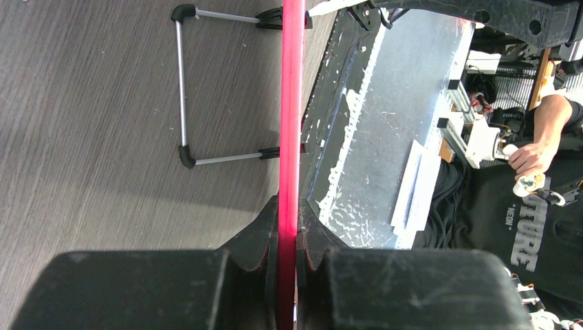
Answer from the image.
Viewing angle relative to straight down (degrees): 47
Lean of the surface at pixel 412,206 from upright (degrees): 87
